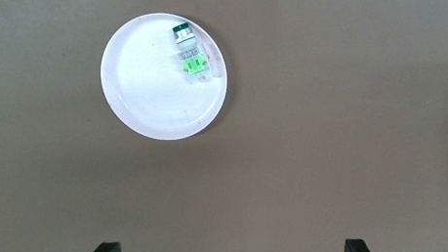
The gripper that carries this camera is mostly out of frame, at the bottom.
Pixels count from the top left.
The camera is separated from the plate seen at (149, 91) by 568 millimetres.
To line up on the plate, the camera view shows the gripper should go up.
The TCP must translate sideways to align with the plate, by 156 millimetres to the left.
